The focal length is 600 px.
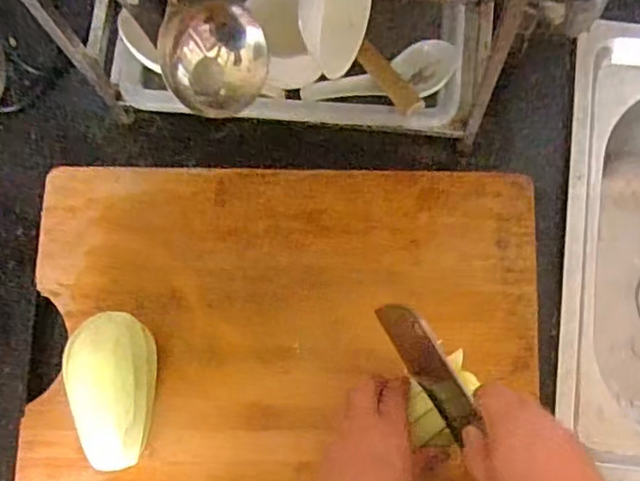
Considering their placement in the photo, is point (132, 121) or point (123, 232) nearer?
point (123, 232)

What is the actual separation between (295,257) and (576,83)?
0.290 meters

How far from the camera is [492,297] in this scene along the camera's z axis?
0.467 metres

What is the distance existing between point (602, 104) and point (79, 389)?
19.54 inches

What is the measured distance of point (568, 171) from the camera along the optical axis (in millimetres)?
509

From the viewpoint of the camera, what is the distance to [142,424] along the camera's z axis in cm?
42.3

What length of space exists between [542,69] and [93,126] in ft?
1.310

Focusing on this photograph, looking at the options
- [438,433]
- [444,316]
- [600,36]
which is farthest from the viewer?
[600,36]

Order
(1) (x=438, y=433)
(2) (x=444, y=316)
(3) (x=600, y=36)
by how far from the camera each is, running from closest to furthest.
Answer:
(1) (x=438, y=433)
(2) (x=444, y=316)
(3) (x=600, y=36)

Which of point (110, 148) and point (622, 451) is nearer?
point (622, 451)

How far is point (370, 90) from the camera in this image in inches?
20.31

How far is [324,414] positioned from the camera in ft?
1.476

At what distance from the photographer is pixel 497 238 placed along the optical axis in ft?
1.582

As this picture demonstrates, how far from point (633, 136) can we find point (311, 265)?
1.360 feet

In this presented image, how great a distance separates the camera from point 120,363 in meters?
0.417

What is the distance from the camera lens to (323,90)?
1.686ft

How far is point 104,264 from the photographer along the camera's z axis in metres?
0.497

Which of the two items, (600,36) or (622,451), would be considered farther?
(600,36)

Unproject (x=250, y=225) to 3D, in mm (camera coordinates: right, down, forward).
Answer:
(-54, -9, 500)

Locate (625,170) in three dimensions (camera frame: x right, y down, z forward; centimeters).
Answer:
(35.0, -7.7, 67.7)

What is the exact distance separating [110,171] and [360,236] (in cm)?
21.5

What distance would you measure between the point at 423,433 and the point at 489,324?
0.107 meters

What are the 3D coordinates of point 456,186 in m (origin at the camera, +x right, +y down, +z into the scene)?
(0.114, -0.042, 0.498)
